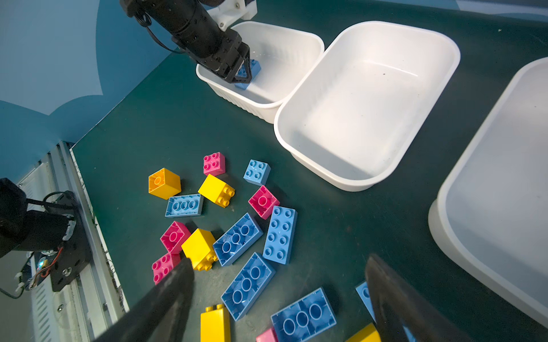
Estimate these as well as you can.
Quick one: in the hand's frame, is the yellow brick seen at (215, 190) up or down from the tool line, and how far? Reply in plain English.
In the end effector's frame, the vertical correction needed to align with the yellow brick seen at (215, 190) is 88 mm down.
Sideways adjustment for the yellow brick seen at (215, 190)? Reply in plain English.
Looks like 89 mm to the left.
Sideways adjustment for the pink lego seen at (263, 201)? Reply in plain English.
Looks like 15 mm to the left.
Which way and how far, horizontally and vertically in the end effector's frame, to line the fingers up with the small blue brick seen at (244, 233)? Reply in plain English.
Shift 41 mm to the left and 121 mm down.
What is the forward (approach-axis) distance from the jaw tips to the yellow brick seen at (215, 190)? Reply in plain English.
Around 182 mm forward.
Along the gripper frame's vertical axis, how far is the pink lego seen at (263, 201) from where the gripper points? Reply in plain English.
The up/down move of the end effector in its own frame that lines it up with the pink lego seen at (263, 201) is 94 mm down.
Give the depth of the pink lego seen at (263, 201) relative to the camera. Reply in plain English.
It's about 283 mm away.
